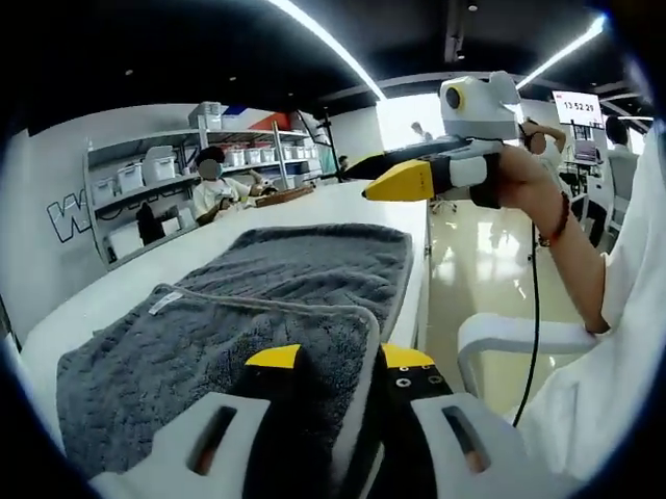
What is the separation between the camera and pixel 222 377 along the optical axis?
0.103m

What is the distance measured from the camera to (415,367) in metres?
0.081

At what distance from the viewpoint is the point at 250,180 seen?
3.367 meters

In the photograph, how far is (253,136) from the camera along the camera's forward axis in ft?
10.249

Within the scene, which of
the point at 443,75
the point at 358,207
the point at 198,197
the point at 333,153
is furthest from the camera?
the point at 443,75

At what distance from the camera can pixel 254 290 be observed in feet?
0.728

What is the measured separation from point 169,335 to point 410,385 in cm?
19.6

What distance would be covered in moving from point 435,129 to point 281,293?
222.62 inches

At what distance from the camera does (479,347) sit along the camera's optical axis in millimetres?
221

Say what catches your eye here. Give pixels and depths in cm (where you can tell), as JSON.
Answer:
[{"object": "seated person", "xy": [216, 192], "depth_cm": 146.9}, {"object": "white table", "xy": [343, 204]}, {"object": "small white tag", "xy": [163, 303], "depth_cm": 20.0}]

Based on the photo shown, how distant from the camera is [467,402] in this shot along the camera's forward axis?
0.165 ft

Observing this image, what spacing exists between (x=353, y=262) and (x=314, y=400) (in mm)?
169

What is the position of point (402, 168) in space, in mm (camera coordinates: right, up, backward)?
(44, 54, -136)

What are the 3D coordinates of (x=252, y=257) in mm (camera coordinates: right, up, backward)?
(-133, -13, -331)

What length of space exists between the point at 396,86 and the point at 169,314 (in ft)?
18.640

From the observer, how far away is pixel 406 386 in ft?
0.224

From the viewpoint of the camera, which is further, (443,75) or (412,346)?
(443,75)

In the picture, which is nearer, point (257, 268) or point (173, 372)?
point (173, 372)
